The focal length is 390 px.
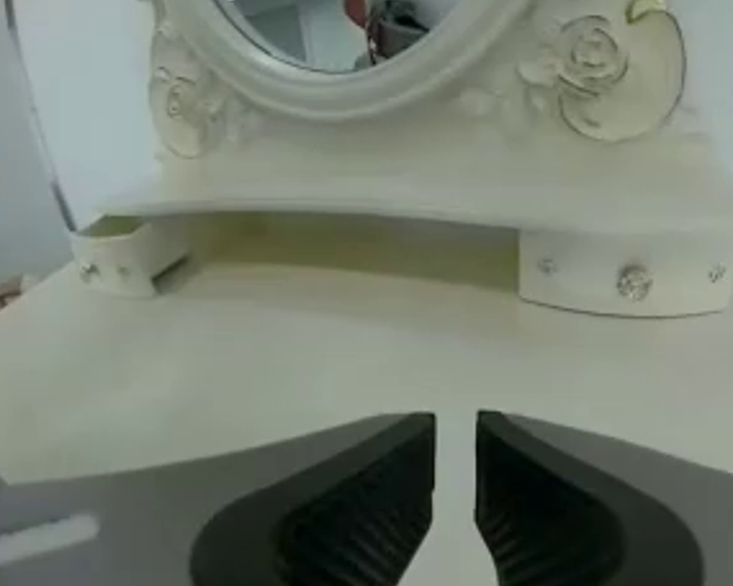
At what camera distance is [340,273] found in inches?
16.37

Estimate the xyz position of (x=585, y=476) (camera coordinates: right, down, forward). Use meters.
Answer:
(0.046, 0.042, 0.074)

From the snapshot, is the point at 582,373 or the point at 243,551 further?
the point at 582,373

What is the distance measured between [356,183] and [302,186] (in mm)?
62

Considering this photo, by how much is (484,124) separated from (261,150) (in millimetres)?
291

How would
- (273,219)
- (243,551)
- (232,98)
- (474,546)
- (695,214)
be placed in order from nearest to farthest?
(243,551)
(474,546)
(695,214)
(232,98)
(273,219)

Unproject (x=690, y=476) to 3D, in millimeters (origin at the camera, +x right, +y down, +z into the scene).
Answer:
(70, 45, 66)

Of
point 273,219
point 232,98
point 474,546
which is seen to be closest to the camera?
point 474,546

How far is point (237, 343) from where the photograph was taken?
35.2 centimetres

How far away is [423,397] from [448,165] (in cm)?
23.3

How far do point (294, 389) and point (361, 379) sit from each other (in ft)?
0.164

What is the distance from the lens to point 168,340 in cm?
37.5

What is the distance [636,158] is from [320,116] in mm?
334

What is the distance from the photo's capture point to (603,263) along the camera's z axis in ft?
0.807

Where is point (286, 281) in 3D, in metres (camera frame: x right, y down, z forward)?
(-0.085, -0.012, 0.424)

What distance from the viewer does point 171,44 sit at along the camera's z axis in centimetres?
45.7

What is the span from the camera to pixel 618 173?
0.948 ft

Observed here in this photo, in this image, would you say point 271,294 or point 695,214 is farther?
point 271,294

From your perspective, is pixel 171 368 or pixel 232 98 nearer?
pixel 171 368

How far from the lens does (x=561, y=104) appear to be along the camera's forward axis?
0.956ft

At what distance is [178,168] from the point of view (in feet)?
1.842

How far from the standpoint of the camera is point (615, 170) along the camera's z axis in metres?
0.293

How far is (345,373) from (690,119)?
14.40 inches
